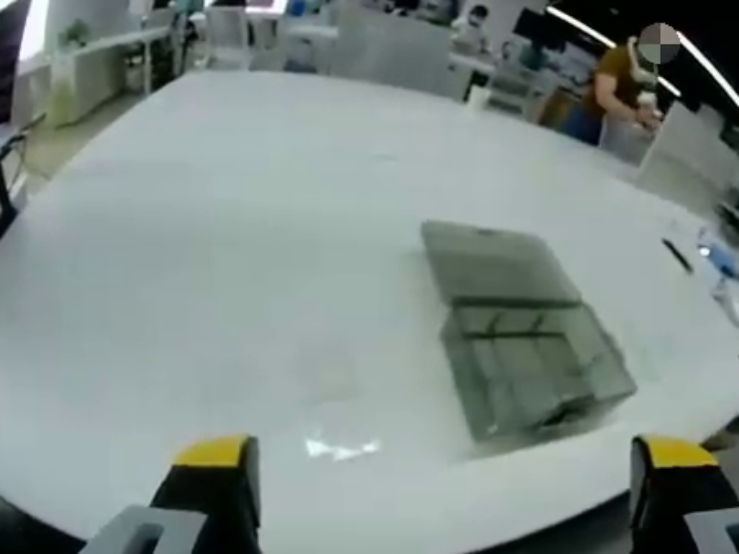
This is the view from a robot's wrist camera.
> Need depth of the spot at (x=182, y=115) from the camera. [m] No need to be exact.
Approx. 0.63 meters.
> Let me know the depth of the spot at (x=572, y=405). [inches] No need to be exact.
Approx. 9 inches.
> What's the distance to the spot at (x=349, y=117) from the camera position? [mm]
Approx. 721 millimeters.
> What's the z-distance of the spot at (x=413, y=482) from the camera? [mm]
Approx. 212 millimeters.
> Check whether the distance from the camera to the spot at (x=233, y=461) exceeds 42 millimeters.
Yes.
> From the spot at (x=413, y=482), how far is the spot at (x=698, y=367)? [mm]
Approx. 466 millimeters.
